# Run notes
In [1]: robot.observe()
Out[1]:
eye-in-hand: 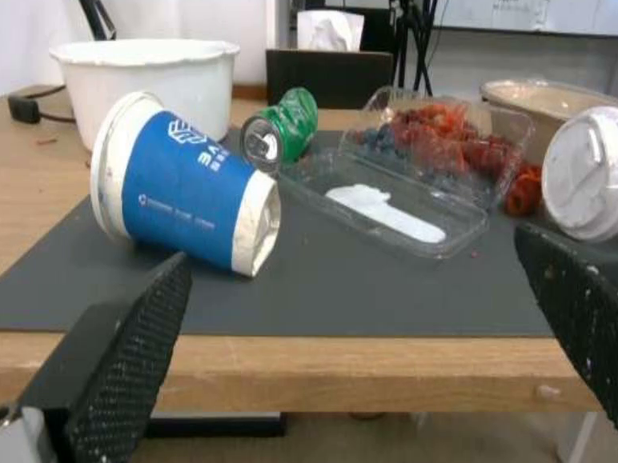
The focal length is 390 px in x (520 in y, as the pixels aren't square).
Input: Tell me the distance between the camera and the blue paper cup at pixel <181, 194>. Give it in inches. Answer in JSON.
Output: {"answer_in": 10.4}
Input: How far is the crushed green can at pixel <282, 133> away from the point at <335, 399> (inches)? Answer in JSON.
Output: {"answer_in": 9.8}
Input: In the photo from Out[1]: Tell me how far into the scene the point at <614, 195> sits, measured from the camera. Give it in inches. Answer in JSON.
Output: {"answer_in": 11.6}
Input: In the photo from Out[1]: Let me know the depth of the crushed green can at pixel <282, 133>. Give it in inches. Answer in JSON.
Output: {"answer_in": 16.4}
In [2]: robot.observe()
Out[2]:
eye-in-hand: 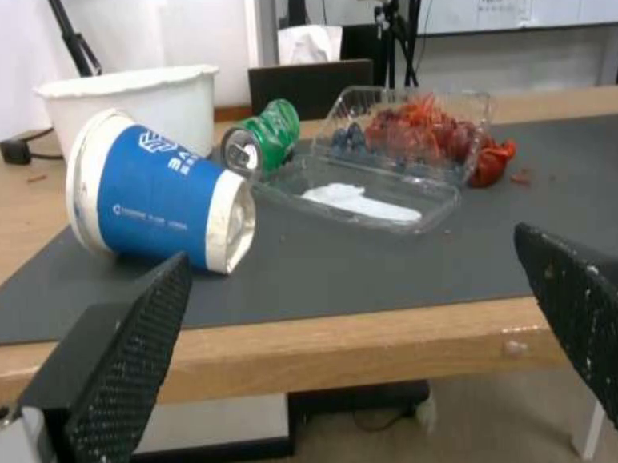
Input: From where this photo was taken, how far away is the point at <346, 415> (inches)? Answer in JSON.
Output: {"answer_in": 48.4}
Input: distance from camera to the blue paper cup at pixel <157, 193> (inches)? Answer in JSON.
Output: {"answer_in": 10.8}
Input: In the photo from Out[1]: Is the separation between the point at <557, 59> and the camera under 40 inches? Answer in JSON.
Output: {"answer": false}
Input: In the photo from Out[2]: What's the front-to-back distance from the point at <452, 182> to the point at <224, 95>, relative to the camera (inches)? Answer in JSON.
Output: {"answer_in": 16.5}
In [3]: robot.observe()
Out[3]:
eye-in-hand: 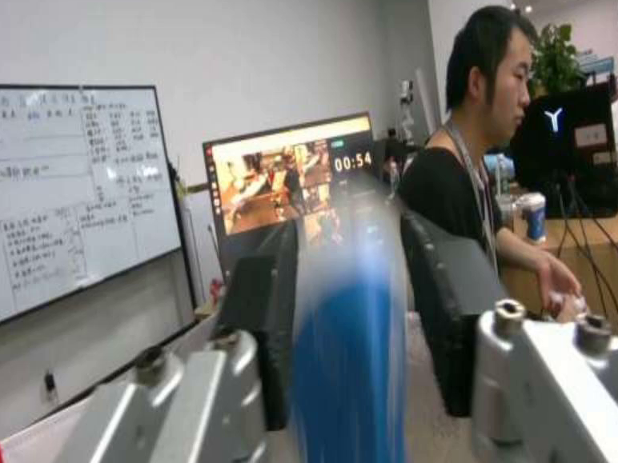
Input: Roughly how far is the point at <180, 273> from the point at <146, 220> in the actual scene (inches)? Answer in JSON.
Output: {"answer_in": 22.2}
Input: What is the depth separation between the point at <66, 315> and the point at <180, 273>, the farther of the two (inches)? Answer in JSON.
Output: {"answer_in": 28.4}
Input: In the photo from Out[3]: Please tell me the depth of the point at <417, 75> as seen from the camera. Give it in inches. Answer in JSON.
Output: {"answer_in": 216.9}
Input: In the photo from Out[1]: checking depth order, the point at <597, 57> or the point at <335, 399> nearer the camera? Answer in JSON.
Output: {"answer": "point at <335, 399>"}
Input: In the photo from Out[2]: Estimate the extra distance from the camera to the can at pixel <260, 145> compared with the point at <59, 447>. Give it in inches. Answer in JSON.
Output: {"answer_in": 13.9}
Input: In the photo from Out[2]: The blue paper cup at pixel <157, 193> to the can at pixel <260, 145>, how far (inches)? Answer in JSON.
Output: {"answer_in": 6.5}
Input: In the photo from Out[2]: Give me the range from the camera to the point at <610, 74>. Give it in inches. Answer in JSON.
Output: {"answer_in": 110.3}
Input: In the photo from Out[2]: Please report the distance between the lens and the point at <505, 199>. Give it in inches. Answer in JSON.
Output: {"answer_in": 14.6}
